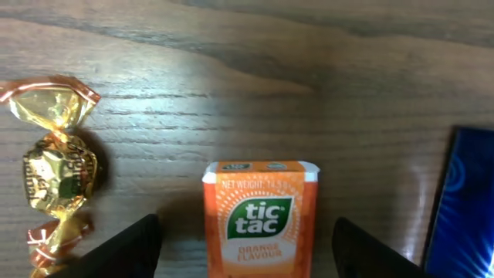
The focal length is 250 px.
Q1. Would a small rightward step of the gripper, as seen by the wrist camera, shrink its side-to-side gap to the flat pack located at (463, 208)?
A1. yes

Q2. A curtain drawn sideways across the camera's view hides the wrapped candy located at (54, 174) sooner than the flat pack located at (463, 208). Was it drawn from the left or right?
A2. left

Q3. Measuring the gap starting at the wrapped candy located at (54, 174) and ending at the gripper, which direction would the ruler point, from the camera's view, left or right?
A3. right

